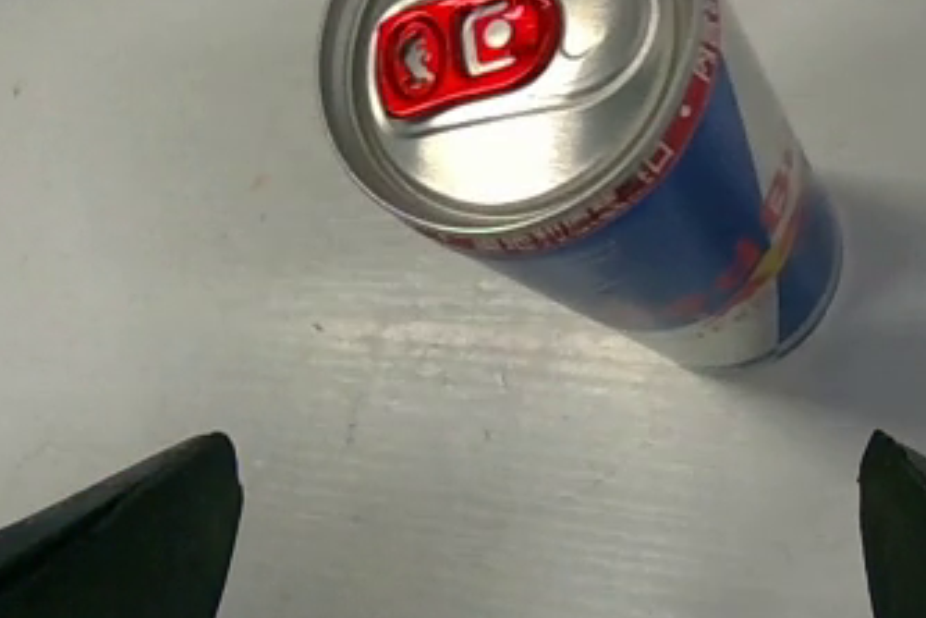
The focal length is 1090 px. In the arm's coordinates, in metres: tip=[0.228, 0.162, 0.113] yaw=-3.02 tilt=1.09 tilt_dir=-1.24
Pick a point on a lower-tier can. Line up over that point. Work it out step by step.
Lower-tier can: at (544, 90)
Going straight down, the gripper lands at: (740, 492)
Offset right in the image ≈ 0.011 m (as if seen from straight overhead; perspective puts the point's pixel left of the landing spot)
Offset up in the image ≈ 0.043 m
Image right, in the arm's axes = (cos(yaw), sin(yaw)) = (cos(-3.02), sin(-3.02)) = (-0.993, -0.121)
Image up, in the arm's axes = (-sin(yaw), cos(yaw)) = (0.121, -0.993)
Move = offset right × image right + offset up × image up = 0.011 × (-0.993, -0.121) + 0.043 × (0.121, -0.993) = (-0.006, -0.044) m
Target = tip + move = (0.228, 0.162) + (-0.006, -0.044) = (0.222, 0.118) m
Length of the move = √((-0.006)² + (-0.044)²) = 0.044 m
Already lined up (within 0.02 m)? 0.044 ≥ 0.02, so no
